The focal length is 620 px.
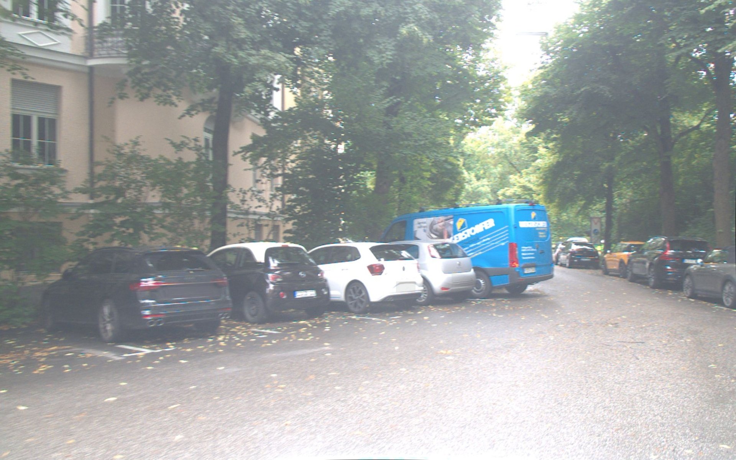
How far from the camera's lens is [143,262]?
9238 millimetres

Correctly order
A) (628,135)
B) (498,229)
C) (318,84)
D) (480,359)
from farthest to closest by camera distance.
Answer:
(628,135)
(318,84)
(498,229)
(480,359)

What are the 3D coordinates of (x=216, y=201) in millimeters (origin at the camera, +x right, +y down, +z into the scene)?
(-3773, -568, 14834)

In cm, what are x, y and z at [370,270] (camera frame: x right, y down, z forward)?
(-7, 85, 1267)

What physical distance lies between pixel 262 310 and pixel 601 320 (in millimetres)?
6348

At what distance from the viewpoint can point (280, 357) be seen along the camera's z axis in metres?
7.78

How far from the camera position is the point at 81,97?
18711 mm

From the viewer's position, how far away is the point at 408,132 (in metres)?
17.3

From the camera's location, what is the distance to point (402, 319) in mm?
11664

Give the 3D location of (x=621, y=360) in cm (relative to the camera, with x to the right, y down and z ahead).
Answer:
(314, 163, 784)

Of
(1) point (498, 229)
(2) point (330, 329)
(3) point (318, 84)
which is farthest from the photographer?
(3) point (318, 84)

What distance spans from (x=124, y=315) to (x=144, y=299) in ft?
1.12

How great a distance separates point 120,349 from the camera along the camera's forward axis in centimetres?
874

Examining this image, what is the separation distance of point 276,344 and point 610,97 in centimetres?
2588

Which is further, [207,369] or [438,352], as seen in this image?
[438,352]

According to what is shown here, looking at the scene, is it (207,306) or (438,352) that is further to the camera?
(207,306)

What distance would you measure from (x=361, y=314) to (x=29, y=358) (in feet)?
20.5

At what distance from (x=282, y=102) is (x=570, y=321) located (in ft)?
76.0

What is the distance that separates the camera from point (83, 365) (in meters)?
7.47

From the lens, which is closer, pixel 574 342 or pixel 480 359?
pixel 480 359

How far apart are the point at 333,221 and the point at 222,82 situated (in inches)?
198

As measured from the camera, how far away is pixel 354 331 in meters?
9.96

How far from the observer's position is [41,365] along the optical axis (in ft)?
24.9
